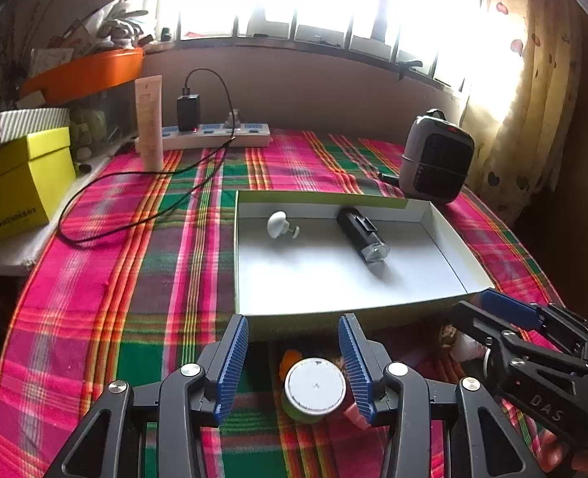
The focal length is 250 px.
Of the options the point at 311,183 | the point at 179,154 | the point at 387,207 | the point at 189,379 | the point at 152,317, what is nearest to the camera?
the point at 189,379

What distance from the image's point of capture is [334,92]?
1.855 feet

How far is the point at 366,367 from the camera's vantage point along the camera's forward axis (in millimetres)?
77

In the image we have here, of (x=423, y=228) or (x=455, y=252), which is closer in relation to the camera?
(x=455, y=252)

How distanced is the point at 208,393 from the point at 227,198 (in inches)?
10.07

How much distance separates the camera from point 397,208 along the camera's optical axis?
0.30 meters

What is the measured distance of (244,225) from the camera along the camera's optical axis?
0.26 m

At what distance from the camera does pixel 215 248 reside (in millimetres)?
233

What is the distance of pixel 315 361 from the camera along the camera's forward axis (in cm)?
13.3

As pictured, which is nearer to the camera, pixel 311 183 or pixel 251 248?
pixel 251 248

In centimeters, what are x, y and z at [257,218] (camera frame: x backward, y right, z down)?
(-27.2, -3.9, -2.2)

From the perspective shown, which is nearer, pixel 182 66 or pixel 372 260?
pixel 372 260

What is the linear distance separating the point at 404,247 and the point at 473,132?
0.66 metres

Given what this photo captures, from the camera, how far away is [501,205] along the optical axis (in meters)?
0.69

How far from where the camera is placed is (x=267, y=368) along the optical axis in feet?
0.51

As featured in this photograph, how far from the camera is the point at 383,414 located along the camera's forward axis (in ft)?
0.20

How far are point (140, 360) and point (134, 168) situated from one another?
326mm

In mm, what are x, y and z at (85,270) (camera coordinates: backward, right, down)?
(-186, -204, 27)

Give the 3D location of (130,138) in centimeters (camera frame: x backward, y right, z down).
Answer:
(-45.0, -36.3, -23.0)

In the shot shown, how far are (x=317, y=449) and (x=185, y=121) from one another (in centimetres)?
49.7

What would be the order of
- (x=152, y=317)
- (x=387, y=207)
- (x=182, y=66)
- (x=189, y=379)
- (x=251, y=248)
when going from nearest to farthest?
(x=189, y=379) → (x=152, y=317) → (x=251, y=248) → (x=387, y=207) → (x=182, y=66)

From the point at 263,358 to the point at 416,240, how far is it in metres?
0.23

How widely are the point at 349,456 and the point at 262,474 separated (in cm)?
5.5
